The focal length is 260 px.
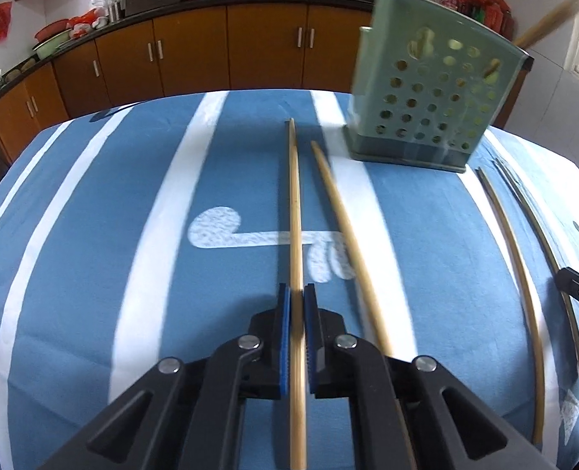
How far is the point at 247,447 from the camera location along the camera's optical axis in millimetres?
86

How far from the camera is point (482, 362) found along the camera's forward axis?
10.7 cm

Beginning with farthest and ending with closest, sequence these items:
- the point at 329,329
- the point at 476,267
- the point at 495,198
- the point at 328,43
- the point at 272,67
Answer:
the point at 272,67 > the point at 328,43 > the point at 495,198 > the point at 476,267 > the point at 329,329

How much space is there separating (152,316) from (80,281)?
66mm

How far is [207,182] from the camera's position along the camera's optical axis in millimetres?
184

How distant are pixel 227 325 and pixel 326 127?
0.673ft

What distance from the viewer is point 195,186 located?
181 mm

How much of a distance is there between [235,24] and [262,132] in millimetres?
1151

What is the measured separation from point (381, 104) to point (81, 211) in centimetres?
25.6

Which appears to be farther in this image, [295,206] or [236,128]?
[236,128]

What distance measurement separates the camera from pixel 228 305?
12.9 cm

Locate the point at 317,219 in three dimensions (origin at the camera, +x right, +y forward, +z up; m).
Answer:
(0.018, 0.167, 0.010)

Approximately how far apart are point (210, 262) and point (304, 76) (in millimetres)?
1331

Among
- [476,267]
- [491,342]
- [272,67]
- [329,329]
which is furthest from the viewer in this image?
[272,67]

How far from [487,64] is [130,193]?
0.299 meters

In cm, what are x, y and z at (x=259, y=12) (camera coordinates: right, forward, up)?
(-15.0, 86.1, 103.5)

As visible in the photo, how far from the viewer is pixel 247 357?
0.226 feet

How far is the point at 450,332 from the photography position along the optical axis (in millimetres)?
121

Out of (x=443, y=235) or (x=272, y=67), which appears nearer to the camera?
(x=443, y=235)

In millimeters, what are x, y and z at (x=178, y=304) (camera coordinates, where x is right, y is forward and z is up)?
(-60, 127, -38)

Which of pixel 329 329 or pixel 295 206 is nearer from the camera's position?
pixel 329 329

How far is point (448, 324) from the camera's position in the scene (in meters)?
0.123

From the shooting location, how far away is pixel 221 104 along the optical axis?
26.3cm
